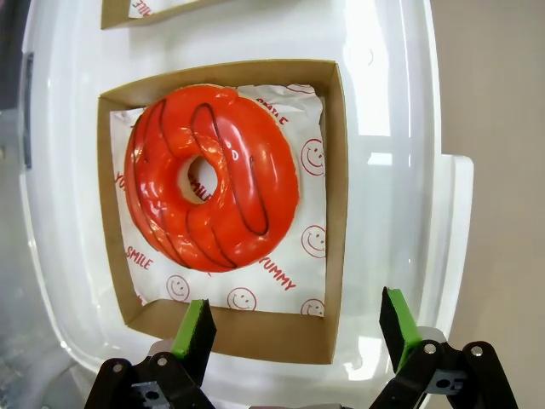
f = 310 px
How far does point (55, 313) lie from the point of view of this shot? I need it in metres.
The depth is 0.218 metres.
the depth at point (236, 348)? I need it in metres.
I'd say 0.157 metres.
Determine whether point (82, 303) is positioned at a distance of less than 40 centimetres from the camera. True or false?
true
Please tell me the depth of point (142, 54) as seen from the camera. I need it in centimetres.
16.8 centimetres.
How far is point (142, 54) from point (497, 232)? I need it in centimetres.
Roughly 23.9 centimetres in a straight line.
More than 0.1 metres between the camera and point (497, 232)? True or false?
true
